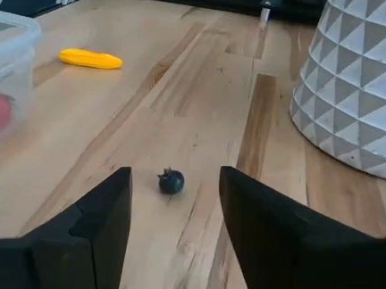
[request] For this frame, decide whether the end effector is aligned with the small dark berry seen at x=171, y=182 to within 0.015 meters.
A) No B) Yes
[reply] A
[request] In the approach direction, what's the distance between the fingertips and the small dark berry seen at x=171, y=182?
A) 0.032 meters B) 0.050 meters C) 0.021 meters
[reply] B
